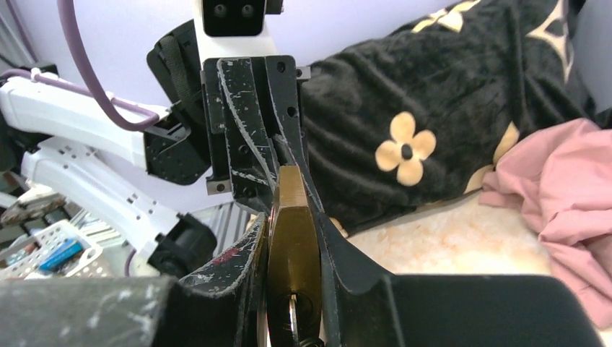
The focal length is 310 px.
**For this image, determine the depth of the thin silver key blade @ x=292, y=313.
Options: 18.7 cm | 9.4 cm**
9.4 cm

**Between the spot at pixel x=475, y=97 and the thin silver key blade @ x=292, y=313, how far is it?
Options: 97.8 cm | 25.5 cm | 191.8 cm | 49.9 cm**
49.9 cm

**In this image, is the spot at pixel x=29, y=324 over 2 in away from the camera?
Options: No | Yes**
No

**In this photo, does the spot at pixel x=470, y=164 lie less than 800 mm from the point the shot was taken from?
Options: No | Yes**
Yes

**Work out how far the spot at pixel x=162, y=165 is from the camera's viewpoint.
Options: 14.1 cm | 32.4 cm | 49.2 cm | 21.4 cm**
32.4 cm

